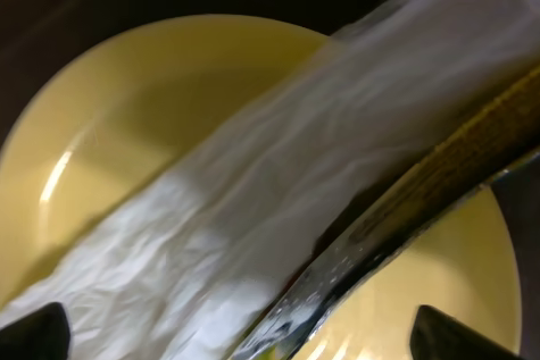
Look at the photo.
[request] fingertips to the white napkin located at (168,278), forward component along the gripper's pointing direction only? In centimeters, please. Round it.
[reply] 5
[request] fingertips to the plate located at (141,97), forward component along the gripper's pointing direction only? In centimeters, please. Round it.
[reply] 7
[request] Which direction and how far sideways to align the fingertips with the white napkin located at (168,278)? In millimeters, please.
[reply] 27 to the left
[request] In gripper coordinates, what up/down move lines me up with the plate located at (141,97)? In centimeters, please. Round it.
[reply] 5 up
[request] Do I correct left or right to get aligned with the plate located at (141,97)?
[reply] left
